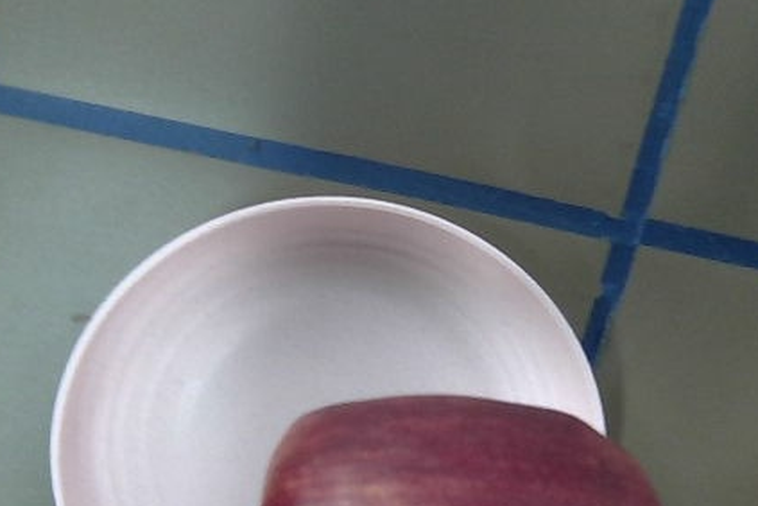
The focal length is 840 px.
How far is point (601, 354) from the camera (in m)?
0.32
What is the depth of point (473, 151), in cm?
29.9
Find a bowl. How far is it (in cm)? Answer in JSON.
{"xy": [287, 309], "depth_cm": 30.8}
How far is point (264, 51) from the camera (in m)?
0.29
